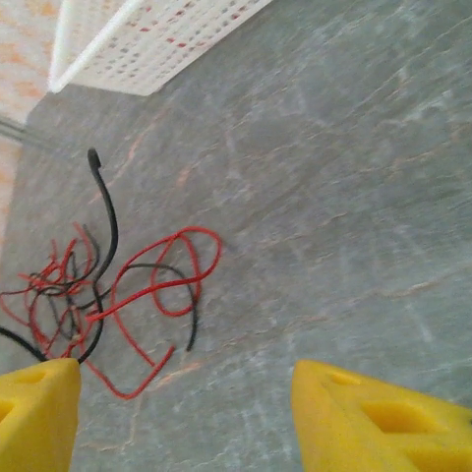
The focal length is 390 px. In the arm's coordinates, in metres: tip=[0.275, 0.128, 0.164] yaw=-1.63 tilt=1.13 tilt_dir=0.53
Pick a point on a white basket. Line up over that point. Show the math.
White basket: pixel (130, 44)
Going straight down, the gripper lands at: (421, 383)
Offset right in the image ≈ -0.141 m
Offset up in the image ≈ 0.276 m
Image right, in the arm's axes = (cos(yaw), sin(yaw)) = (cos(-1.63), sin(-1.63)) = (-0.059, -0.998)
Image up, in the arm's axes = (-sin(yaw), cos(yaw)) = (0.998, -0.059)
Move = offset right × image right + offset up × image up = -0.141 × (-0.059, -0.998) + 0.276 × (0.998, -0.059) = (0.284, 0.124) m
Goal = tip + move = (0.275, 0.128) + (0.284, 0.124) = (0.559, 0.252) m
Distance to move = √(0.284² + 0.124²) = 0.310 m
Lined up already (within 0.02 m)? 0.310 ≥ 0.02, so no
